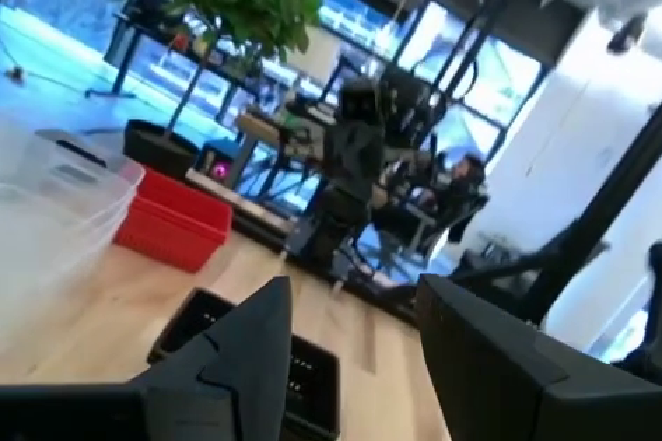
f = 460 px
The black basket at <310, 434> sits 34 cm from the camera.
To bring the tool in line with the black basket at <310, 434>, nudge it left.
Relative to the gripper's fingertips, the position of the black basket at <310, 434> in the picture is lower.
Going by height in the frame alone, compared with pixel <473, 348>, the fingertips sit higher.
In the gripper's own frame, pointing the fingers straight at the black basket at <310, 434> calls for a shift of 1 cm to the left and 21 cm down.
